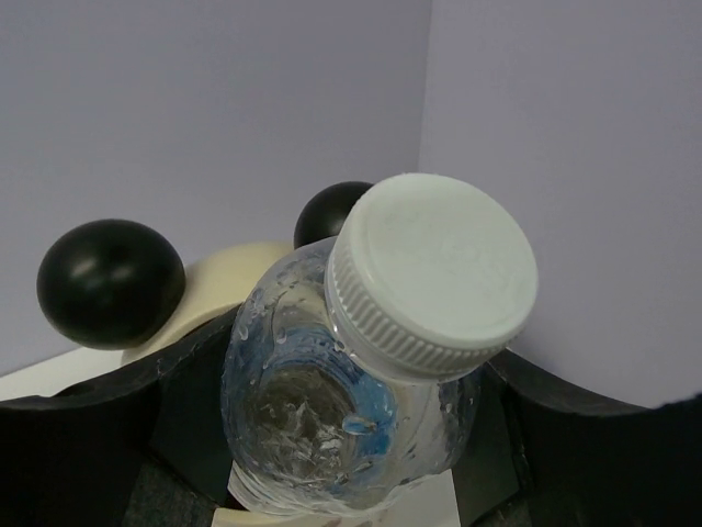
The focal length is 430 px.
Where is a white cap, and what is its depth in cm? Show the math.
Position in the image: (432, 279)
Edge pixels: (369, 191), (482, 362)
Span in the image = sqrt((482 - 369)^2 + (362 - 191)^2) = 205 px
Physical span: about 3.7 cm
Depth = focal length * physical span / span in the image = 430 * 3.7 / 205 = 7.8 cm
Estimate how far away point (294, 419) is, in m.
0.101
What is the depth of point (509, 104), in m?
0.500
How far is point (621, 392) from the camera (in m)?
0.498
